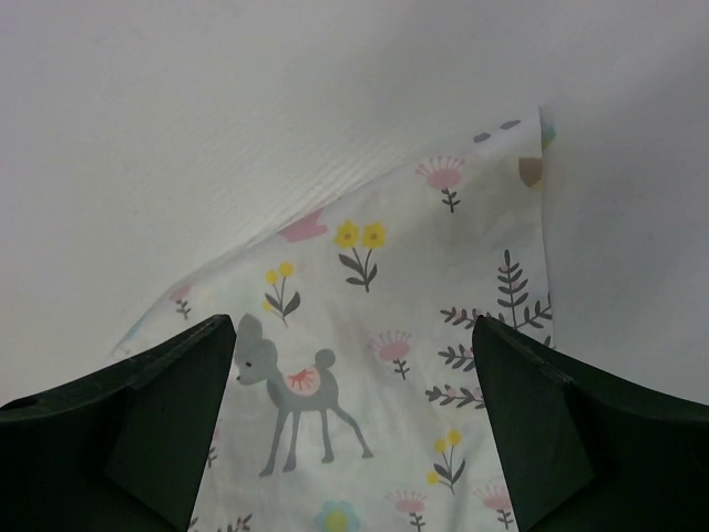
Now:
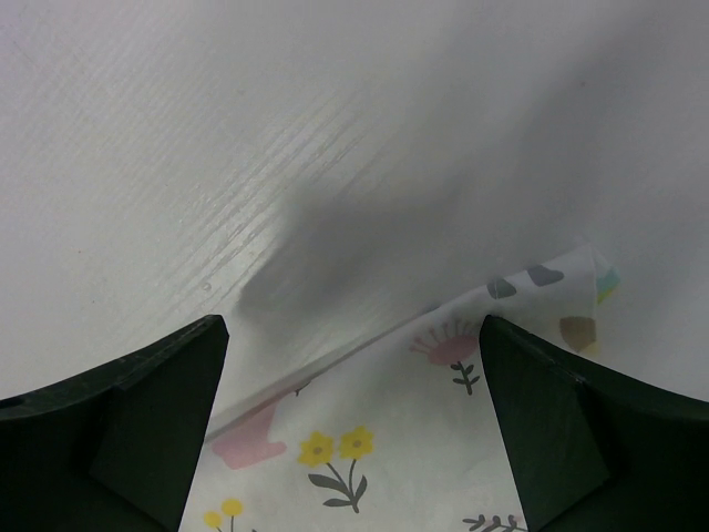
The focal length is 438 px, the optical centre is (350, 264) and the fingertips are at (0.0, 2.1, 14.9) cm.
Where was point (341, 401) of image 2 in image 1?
[366, 202]
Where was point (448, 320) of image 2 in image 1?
[442, 155]
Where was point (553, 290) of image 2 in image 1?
[514, 139]
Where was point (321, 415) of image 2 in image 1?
[353, 210]
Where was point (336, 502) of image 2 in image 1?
[354, 280]
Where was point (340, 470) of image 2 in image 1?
[360, 255]
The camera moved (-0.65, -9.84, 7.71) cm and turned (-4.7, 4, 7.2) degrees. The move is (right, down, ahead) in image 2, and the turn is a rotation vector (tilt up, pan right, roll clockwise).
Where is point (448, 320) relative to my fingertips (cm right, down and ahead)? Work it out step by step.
Same point in image 1: (442, 155)
Lens distortion: small
Corrected for the turn = (442, 155) rotated by (4.7, -4, -7.2) degrees = (396, 108)
Shift in y = 108 - 320 = -212 px
Pixels from centre = 108 - 264 = -156 px
Depth = (focal length * move down - pixels from centre * move ahead) / shift = (438 * (-9.84) - (-156) * 7.71) / (-212) = (-4309.92 - (-1202.76)) / (-212) = -3107.16 / (-212) = 14.7 cm
Right of the camera = (x - centre x) * depth / focal length = (448 - 350) * 14.7 / 438 = 3.3 cm
Down from the camera = (y - centre y) * depth / focal length = (320 - 264) * 14.7 / 438 = 1.9 cm
Offset = (right, down, depth) - fingertips = (3.3, 1.9, 14.7) - (0.0, 2.1, 14.9) = (3.3, -0.2, -0.2) cm
Between the fingers? maybe
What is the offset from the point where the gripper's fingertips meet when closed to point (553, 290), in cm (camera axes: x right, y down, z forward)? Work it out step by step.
Same point in image 1: (514, 139)
Lens distortion: small
Corrected for the turn = (514, 139) rotated by (4.7, -4, -7.2) degrees = (465, 84)
Shift in y = 84 - 290 = -206 px
Pixels from centre = 84 - 264 = -180 px
Depth = (focal length * move down - pixels from centre * move ahead) / shift = (438 * (-9.84) - (-180) * 7.71) / (-206) = (-4309.92 - (-1387.8)) / (-206) = -2922.12 / (-206) = 14.2 cm
Right of the camera = (x - centre x) * depth / focal length = (553 - 350) * 14.2 / 438 = 6.6 cm
Down from the camera = (y - centre y) * depth / focal length = (290 - 264) * 14.2 / 438 = 0.8 cm
Offset = (right, down, depth) - fingertips = (6.6, 0.8, 14.2) - (0.0, 2.1, 14.9) = (6.6, -1.3, -0.7) cm
Between the fingers? no
